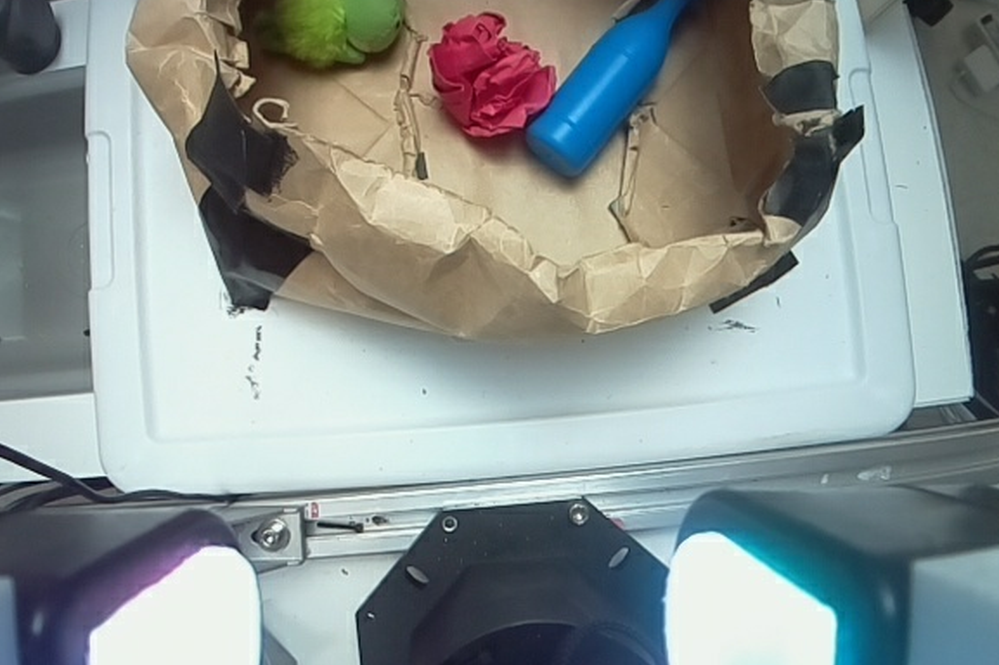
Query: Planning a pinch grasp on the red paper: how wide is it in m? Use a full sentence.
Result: In reality, the red paper is 0.054 m wide.
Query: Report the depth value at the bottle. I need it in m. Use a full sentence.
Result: Looking through the camera, the bottle is about 0.260 m away.
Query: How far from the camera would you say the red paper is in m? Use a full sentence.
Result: In camera coordinates, the red paper has a depth of 0.253 m.
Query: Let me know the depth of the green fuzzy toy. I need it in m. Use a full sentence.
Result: Seen from the camera, the green fuzzy toy lies at a depth of 0.259 m.
